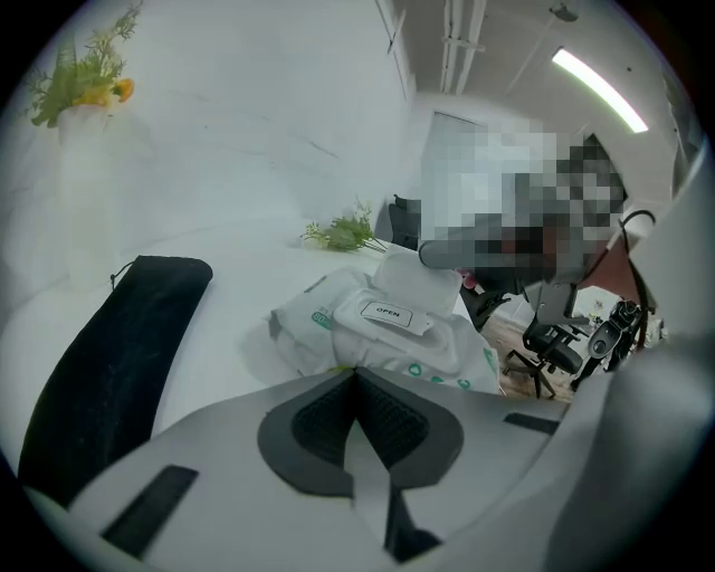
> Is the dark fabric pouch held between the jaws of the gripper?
No, it is not.
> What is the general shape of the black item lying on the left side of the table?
Long and narrow, roughly rectangular.
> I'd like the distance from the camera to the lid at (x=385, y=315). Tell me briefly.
From the viewpoint of this photo, the lid at (x=385, y=315) is 13.9 cm away.
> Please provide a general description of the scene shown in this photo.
A gripper is positioned at a white table holding a pack of wipes with its lid raised, a dark fabric pouch, a sprig of greenery and a white vase with yellow-orange flowers. A pale wall stands behind the table, while a room with office chairs and a ceiling light is visible on the right. Part of the background has been pixelated.
